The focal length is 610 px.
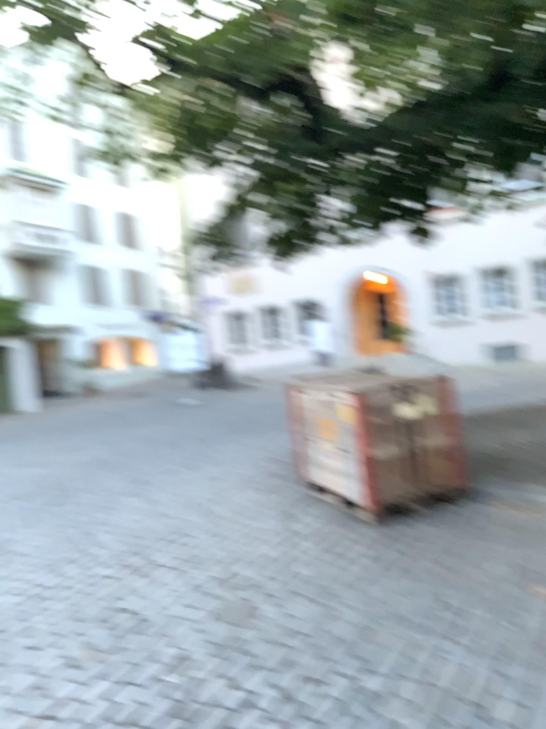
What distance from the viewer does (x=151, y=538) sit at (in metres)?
4.39

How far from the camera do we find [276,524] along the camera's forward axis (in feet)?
14.8

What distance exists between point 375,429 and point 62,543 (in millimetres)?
2441

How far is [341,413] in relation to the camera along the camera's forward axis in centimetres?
461

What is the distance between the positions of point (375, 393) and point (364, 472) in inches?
23.6

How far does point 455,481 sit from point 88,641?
8.66 ft

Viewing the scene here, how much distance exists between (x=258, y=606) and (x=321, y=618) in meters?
0.37

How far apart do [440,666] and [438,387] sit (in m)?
2.31

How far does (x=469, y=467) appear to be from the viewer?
14.6 feet

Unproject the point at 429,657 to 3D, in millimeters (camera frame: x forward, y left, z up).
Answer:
(2516, -648, -1237)

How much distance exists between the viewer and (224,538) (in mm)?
4277

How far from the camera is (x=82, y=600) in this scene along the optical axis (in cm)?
350

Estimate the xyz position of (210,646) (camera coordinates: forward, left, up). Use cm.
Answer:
(283, 28, -134)

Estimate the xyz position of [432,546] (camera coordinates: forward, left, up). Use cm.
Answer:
(381, -100, -118)

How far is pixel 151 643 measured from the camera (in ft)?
9.61

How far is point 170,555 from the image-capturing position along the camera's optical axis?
13.3ft

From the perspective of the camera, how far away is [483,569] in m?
3.40
